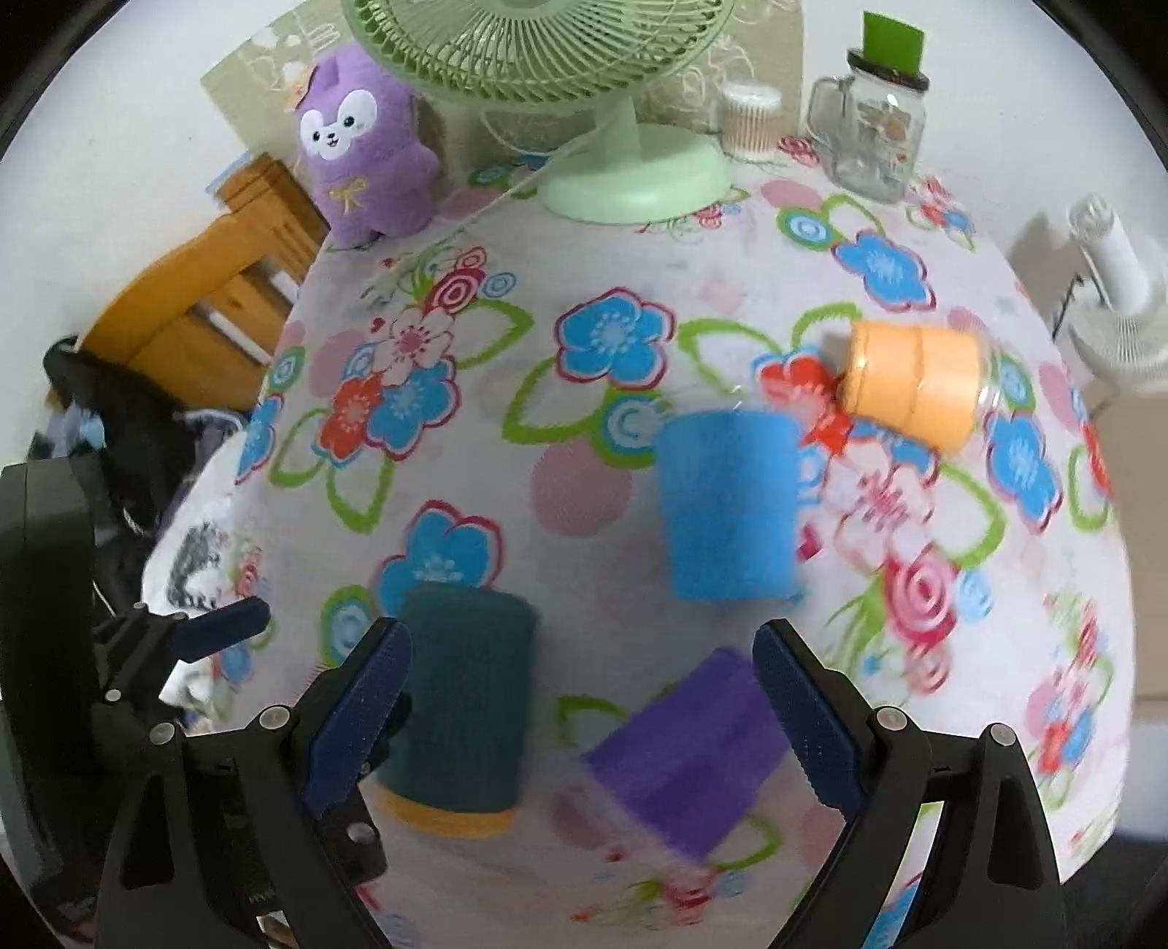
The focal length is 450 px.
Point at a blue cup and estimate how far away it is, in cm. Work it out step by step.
Position in the image: (728, 469)
Edges: (728, 410), (728, 600)
Apparent size = 600 - 410 = 190 px
Real size ~ 7.1 cm
Depth = focal length * real size / apparent size = 450 * 7.1 / 190 = 16.8 cm
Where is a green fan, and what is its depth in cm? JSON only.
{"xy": [663, 169], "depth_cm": 29.5}
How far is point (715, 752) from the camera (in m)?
0.130
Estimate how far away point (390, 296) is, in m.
0.329
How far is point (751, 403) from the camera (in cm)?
23.4
